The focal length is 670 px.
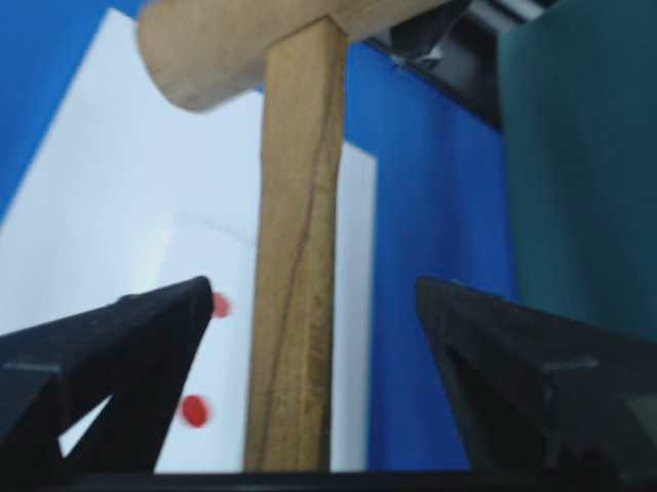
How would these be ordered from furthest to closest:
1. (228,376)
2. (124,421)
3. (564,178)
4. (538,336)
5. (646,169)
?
1. (564,178)
2. (646,169)
3. (228,376)
4. (124,421)
5. (538,336)

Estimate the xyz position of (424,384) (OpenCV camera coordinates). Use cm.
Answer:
(6.5, 8.4, 43.1)

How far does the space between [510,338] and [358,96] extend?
0.471 metres

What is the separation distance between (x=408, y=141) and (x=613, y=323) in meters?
0.219

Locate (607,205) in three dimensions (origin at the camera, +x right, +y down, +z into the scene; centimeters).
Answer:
(19.7, -3.5, 46.6)

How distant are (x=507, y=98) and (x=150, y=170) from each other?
0.360 m

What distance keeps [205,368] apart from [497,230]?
32.1 cm

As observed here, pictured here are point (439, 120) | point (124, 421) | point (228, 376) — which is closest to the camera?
point (124, 421)

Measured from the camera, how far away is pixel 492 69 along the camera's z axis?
69.4 cm

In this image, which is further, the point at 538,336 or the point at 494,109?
the point at 494,109

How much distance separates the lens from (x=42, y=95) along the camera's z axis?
377 mm

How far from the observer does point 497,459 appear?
121 millimetres

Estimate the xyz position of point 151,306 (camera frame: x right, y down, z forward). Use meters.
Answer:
(-0.031, 0.009, 0.121)

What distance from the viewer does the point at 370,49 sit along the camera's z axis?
59.3 centimetres

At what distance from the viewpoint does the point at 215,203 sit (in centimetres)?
40.6

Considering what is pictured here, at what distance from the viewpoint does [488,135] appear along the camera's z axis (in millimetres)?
631

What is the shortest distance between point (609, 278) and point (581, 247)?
0.123 ft

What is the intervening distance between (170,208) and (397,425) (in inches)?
7.36

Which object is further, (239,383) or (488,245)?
(488,245)

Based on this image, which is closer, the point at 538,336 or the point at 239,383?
the point at 538,336

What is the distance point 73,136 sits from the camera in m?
0.374

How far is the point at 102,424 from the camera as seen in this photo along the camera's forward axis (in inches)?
4.62

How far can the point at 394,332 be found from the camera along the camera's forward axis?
0.439 metres
